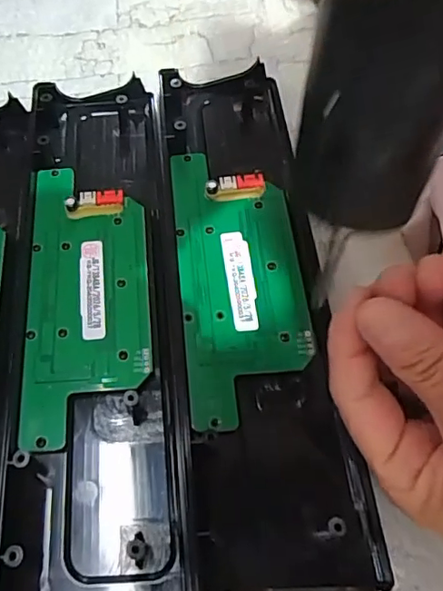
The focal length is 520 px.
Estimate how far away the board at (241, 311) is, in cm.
23.6
